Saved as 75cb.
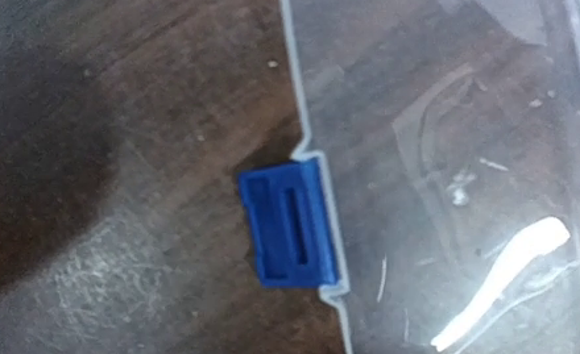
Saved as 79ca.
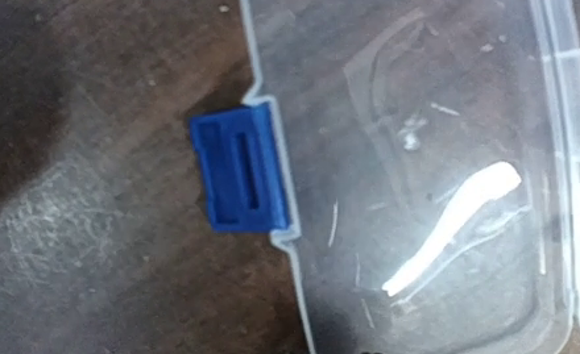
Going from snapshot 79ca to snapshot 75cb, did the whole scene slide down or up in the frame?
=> Down.
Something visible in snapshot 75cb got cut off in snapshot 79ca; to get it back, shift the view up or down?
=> Up.
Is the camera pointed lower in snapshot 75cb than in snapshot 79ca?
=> No.
